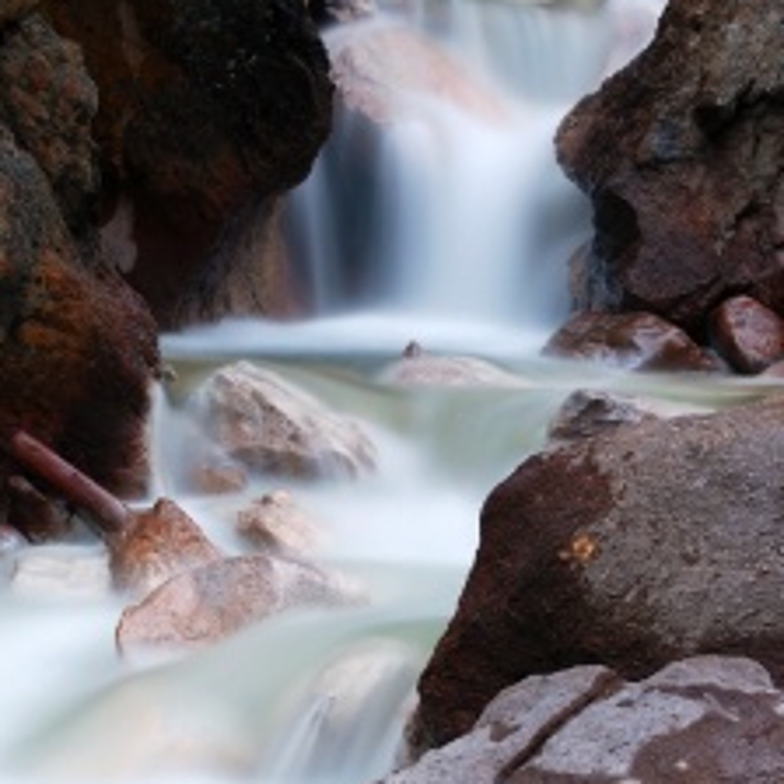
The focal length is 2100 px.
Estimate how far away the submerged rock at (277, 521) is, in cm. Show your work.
Opposite edges: (234, 529), (318, 529)
Real size ≈ 29.9 cm
Size in the image = 318 - 234 = 84 px
Depth = focal length * real size / size in the image = 2100 * 29.9 / 84 = 747.5 cm
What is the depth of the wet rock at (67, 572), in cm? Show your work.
Opposite edges: (12, 573), (110, 573)
Real size ≈ 33.0 cm
Size in the image = 110 - 12 = 98 px
Depth = focal length * real size / size in the image = 2100 * 33.0 / 98 = 707.1 cm
